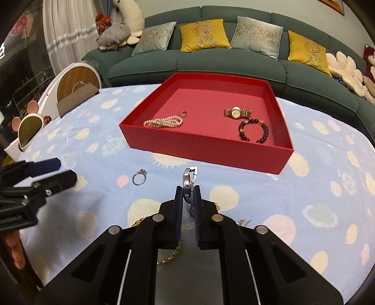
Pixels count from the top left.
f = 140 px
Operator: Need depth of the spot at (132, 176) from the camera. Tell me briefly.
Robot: Relative to the camera, the spot at (132, 176) sits at a depth of 192mm.
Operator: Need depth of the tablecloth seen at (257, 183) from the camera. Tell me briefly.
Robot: Relative to the camera, the tablecloth seen at (257, 183) sits at a depth of 165mm.
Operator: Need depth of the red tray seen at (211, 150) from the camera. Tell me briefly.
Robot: Relative to the camera, the red tray seen at (211, 150) sits at a depth of 175mm.
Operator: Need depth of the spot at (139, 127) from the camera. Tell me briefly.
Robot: Relative to the camera, the spot at (139, 127) sits at a depth of 186mm.
